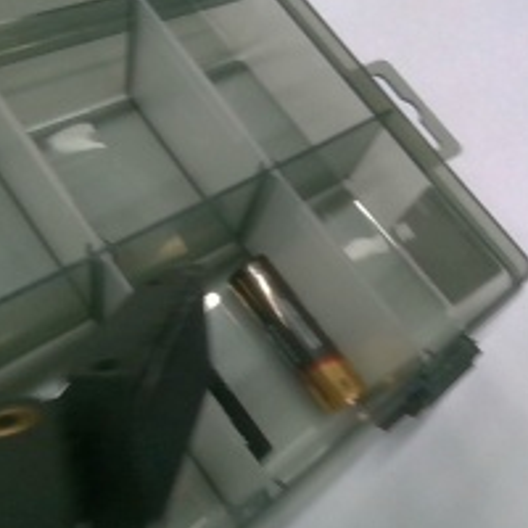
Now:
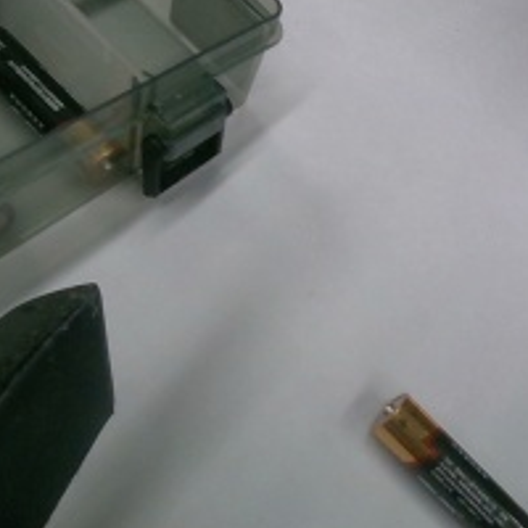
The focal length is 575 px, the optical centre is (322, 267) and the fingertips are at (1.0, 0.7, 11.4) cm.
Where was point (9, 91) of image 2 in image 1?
[269, 322]
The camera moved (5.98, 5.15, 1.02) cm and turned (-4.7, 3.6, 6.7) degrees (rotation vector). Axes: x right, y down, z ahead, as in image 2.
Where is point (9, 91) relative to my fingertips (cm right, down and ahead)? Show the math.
Same point in image 1: (269, 322)
Lens distortion: small
With the camera's turn undone = (269, 322) rotated by (4.7, -3.6, -6.7) degrees = (237, 283)
Parallax in x = 237 − 9 = 228 px
Pixels from centre = 237 − 322 = -85 px
Depth = (focal length × move right − pixels from centre × move ahead) ÷ parallax = (575 × 5.98 − (-85) × 1.02) ÷ 228 = (3438.5 − (-86.7)) ÷ 228 = 3525.2 ÷ 228 = 15.5 cm
Right of the camera = (x − centre x) × depth ÷ focal length = (9 − 322) × 15.5 ÷ 575 = -8.4 cm
Down from the camera = (y − centre y) × depth ÷ focal length = (91 − 267) × 15.5 ÷ 575 = -4.7 cm
Offset = (right, down, depth) − fingertips = (-8.4, -4.7, 15.5) − (1.0, 0.7, 11.4) = (-9.4, -5.4, 4.1) cm
Would closing now pinch that exact spot? no
